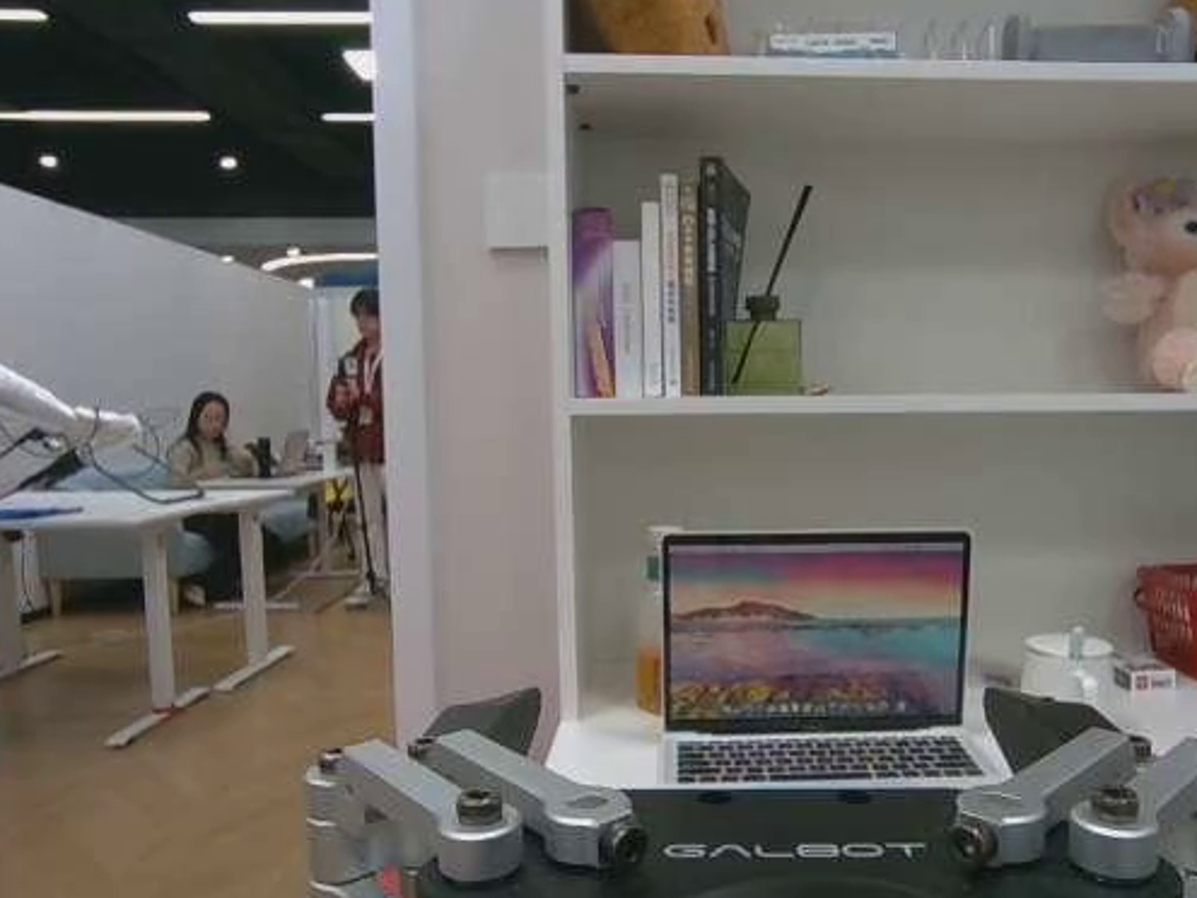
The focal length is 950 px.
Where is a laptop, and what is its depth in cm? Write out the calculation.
Location: (816, 645)
Opposite edges: (664, 659), (966, 659)
Size in pixels = 966 − 664 = 302 px
True size ≈ 29.7 cm
Depth = focal length × true size / size in pixels = 950 × 29.7 / 302 = 93.4 cm
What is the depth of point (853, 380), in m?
1.236
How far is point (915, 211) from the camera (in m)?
1.219
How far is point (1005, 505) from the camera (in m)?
1.262
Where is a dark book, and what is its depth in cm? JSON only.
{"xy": [725, 199], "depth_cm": 104.5}
